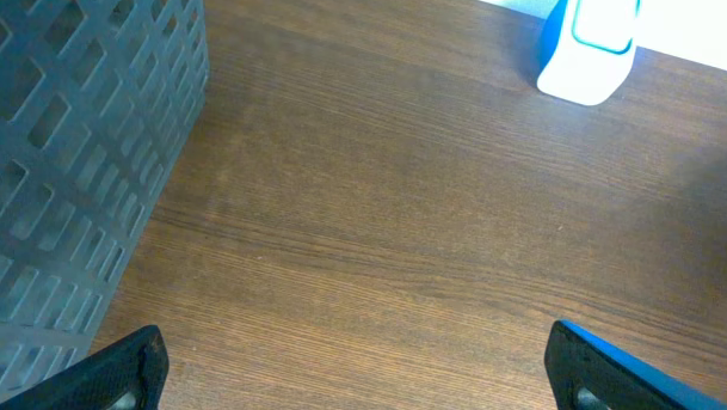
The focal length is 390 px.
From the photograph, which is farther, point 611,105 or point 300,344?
point 611,105

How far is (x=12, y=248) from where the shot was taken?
17.4cm

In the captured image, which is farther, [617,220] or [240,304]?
[617,220]

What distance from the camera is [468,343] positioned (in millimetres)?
357

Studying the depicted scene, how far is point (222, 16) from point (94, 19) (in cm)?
31.4

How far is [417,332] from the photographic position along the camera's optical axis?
1.159 ft

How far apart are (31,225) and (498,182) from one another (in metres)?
0.398

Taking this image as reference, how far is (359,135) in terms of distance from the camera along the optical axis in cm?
42.8

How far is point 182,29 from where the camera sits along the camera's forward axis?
28.4 cm

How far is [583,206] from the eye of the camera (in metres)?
0.436

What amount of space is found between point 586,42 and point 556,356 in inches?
18.39

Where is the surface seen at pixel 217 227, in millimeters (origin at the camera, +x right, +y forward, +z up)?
(-137, 363, -21)

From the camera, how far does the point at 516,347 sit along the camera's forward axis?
0.362 m

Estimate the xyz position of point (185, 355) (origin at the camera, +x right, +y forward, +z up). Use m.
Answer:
(-0.148, 0.317, -0.125)

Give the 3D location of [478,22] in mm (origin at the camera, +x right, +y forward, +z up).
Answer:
(155, 527, 248)

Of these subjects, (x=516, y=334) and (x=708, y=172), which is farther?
(x=708, y=172)

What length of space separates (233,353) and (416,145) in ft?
0.910

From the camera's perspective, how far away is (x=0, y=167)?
0.154m

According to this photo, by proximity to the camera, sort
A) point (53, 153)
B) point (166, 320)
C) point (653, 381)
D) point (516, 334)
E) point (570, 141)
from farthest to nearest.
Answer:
point (570, 141)
point (516, 334)
point (166, 320)
point (53, 153)
point (653, 381)

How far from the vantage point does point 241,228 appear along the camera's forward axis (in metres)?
0.367

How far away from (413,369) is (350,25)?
15.94 inches

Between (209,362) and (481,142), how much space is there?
1.174ft

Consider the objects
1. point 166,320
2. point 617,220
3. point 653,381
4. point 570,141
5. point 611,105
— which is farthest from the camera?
point 611,105
